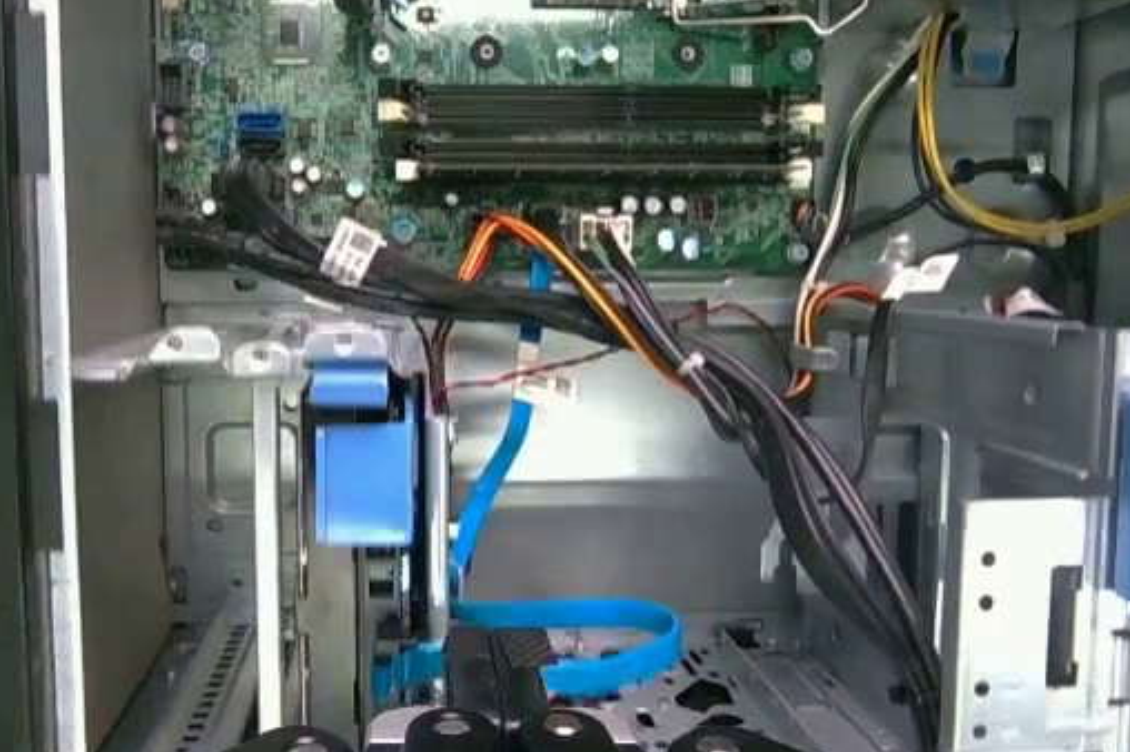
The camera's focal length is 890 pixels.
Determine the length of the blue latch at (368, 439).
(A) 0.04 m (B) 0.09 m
(A) 0.04 m
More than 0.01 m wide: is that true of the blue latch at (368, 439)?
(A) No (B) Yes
(B) Yes
